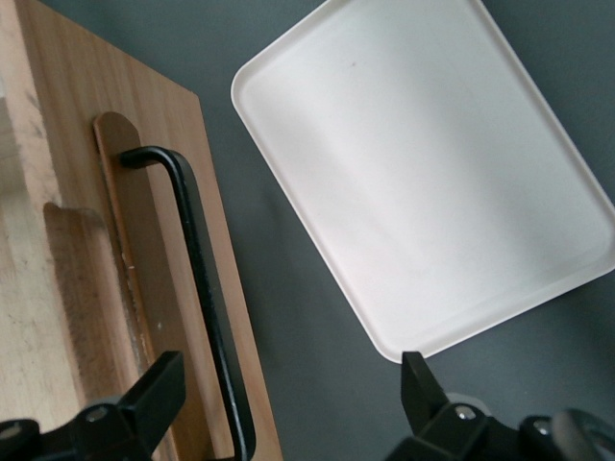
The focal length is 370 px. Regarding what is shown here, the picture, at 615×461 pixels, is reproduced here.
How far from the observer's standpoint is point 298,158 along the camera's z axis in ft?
1.401

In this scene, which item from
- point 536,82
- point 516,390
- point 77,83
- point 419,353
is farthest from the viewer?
point 516,390

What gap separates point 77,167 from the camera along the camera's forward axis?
149 millimetres

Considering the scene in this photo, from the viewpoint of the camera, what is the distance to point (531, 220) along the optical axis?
0.375 meters

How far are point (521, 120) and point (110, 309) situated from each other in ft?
1.294

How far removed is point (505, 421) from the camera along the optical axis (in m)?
0.398

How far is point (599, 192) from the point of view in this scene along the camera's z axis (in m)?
0.359

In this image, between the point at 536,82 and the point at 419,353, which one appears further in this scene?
the point at 536,82

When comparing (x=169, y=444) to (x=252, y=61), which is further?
(x=252, y=61)

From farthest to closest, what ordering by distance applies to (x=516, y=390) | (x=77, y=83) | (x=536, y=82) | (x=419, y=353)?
1. (x=516, y=390)
2. (x=536, y=82)
3. (x=77, y=83)
4. (x=419, y=353)

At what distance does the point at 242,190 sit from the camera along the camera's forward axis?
44.7 centimetres

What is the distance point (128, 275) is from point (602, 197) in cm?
41.8

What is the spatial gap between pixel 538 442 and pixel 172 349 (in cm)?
15.0

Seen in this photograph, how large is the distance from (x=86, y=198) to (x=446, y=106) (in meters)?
0.352

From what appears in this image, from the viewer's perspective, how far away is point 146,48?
461mm

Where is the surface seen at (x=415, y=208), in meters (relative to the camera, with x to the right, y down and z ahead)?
(0.112, -0.024, 0.401)

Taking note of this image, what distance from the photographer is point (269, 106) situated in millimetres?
430

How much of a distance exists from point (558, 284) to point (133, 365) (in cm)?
39.2

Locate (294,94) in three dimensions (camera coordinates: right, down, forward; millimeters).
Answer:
(-20, -156, 422)

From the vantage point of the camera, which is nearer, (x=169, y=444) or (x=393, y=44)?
(x=169, y=444)

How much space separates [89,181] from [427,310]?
1.153 ft

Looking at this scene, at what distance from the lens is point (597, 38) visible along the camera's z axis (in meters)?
0.351

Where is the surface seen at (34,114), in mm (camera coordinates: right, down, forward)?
(-105, -44, 139)
